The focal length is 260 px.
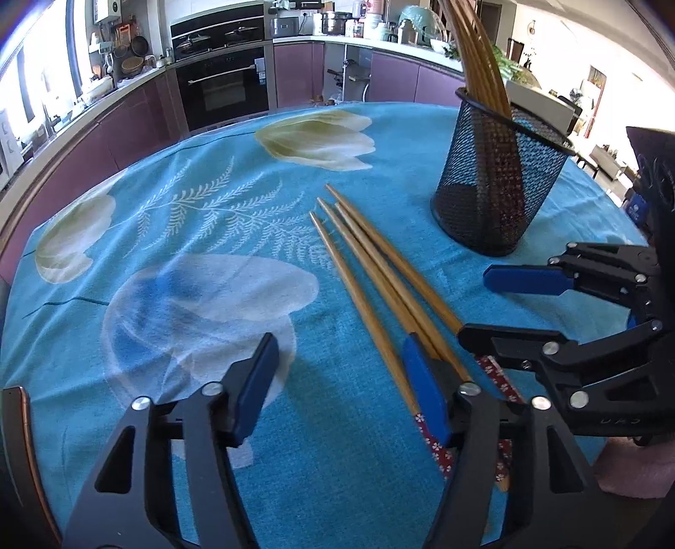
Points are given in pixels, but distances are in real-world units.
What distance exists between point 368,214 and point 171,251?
14.4 cm

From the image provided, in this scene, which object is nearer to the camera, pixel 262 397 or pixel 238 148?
pixel 262 397

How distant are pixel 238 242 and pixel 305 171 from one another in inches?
3.61

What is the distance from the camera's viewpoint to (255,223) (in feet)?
0.567

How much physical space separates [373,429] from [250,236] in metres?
0.137

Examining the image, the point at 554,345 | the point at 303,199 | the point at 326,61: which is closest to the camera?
the point at 554,345

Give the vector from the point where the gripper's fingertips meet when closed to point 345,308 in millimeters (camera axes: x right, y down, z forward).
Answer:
(3, -16, 7)

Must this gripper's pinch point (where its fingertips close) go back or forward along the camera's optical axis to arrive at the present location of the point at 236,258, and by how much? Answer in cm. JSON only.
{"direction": "forward", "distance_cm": 2.4}

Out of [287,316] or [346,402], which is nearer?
[346,402]

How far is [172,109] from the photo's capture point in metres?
1.488

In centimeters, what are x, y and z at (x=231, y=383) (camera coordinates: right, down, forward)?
(-3.8, 3.8, 7.9)

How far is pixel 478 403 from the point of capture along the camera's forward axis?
0.215 ft

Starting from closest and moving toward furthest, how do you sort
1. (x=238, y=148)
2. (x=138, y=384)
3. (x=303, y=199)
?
(x=138, y=384) → (x=303, y=199) → (x=238, y=148)

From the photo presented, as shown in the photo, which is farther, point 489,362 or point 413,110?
point 413,110

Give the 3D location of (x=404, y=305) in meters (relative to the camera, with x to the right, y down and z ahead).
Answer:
(0.035, 0.018, 0.137)

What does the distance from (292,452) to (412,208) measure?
176mm

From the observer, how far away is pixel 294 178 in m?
0.206

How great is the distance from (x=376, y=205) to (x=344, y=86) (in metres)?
1.720

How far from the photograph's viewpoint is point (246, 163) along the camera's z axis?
0.214 metres

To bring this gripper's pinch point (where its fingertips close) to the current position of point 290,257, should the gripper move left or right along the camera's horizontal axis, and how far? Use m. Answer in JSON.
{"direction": "left", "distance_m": 0.030}

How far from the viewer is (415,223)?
0.179m

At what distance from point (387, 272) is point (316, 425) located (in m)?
0.092

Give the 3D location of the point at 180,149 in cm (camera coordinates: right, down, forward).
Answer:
(-16.9, -13.0, 21.4)

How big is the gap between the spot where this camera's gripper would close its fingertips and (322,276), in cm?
3.9

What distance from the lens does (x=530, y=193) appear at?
0.126 meters

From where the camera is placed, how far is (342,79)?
145.1 cm

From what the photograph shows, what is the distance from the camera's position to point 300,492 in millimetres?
81
